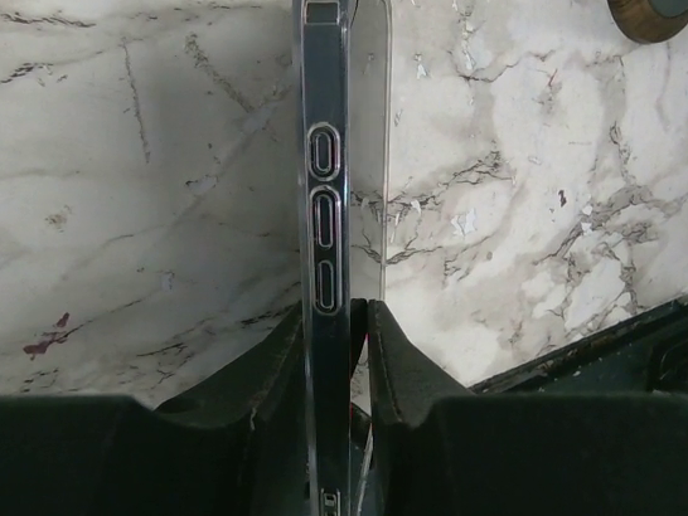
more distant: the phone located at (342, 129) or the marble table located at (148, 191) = The marble table.
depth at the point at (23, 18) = 112 mm.
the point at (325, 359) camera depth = 114 mm.
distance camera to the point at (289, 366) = 100 mm.
